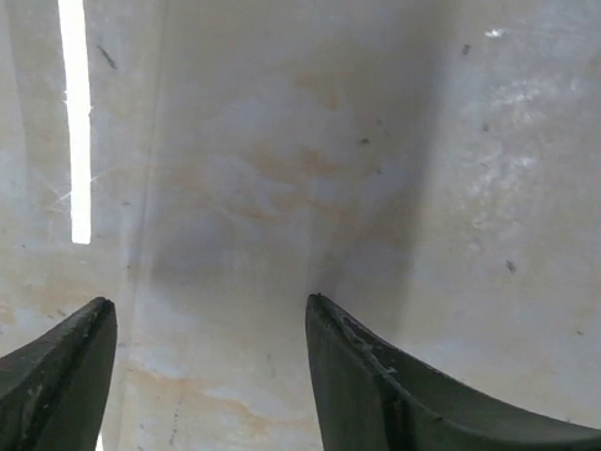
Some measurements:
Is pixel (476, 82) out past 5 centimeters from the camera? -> yes
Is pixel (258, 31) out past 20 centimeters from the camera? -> no
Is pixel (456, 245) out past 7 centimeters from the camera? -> yes
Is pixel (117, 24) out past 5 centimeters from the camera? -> yes
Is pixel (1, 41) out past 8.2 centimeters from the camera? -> yes
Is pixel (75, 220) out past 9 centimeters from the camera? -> yes
